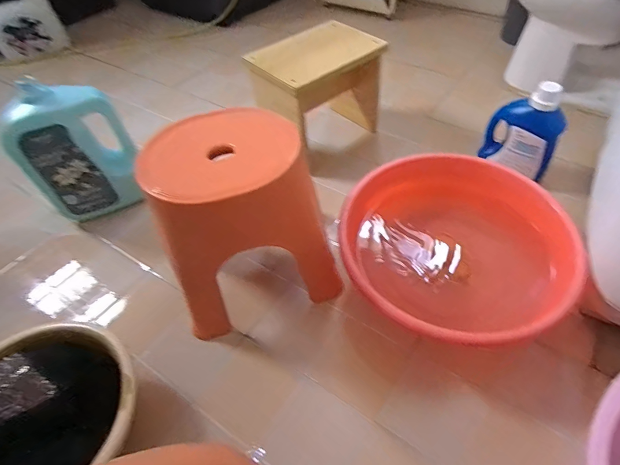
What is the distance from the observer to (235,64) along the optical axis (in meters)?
1.493

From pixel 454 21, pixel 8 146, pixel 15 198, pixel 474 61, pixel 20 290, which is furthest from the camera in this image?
pixel 454 21

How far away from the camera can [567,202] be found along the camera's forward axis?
3.214 ft

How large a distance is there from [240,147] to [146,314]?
1.412 feet

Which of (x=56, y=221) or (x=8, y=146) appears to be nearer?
(x=8, y=146)

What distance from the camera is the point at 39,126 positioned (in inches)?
33.48

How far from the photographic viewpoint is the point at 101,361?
0.653m

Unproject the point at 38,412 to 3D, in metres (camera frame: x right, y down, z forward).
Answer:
(-0.409, 0.272, 0.608)

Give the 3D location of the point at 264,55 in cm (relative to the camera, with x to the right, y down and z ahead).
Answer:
(-11.8, -47.7, 102.5)

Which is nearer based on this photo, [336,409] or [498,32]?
[336,409]

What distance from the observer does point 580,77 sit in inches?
45.91

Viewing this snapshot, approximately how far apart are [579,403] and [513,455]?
168mm

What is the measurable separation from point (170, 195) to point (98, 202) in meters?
0.523

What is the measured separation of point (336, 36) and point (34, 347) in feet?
3.178

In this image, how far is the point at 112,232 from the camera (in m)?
1.031

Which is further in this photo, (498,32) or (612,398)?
(498,32)

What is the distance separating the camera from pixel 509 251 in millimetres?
738

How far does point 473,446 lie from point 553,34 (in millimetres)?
1240

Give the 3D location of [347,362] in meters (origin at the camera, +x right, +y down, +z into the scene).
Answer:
(0.076, 0.253, 0.730)

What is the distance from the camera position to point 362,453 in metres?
0.634

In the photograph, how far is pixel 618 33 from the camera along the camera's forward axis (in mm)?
1045

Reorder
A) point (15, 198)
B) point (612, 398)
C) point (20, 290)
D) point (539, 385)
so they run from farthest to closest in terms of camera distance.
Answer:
point (15, 198), point (20, 290), point (539, 385), point (612, 398)

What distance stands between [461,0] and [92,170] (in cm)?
164.8
